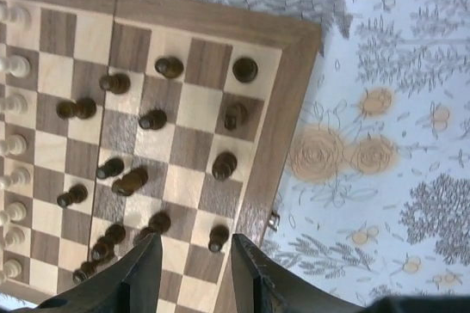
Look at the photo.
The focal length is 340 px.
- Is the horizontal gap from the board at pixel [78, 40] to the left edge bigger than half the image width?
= no
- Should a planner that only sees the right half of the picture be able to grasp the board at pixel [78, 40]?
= no
